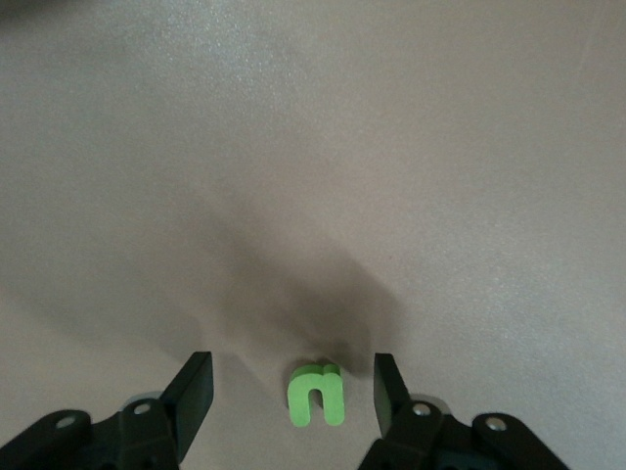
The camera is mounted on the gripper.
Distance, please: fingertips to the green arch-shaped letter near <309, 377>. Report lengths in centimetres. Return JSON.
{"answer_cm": 1.2}
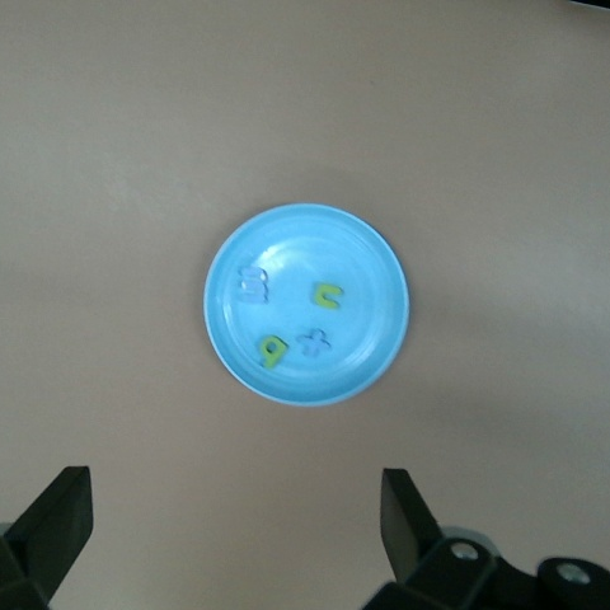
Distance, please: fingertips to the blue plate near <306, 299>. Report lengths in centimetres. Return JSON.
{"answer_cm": 35.3}
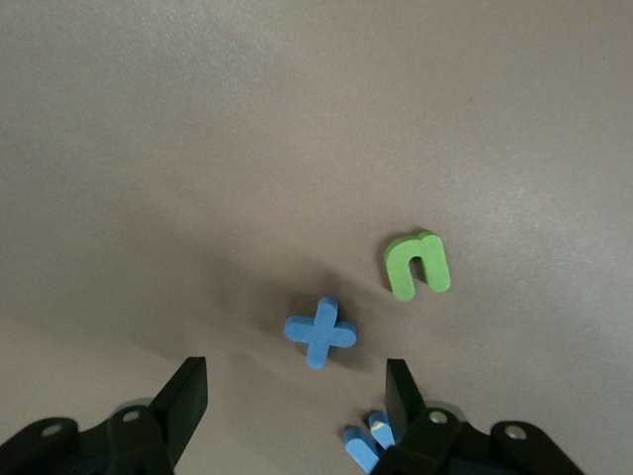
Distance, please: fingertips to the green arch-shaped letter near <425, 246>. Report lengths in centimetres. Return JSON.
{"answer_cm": 8.1}
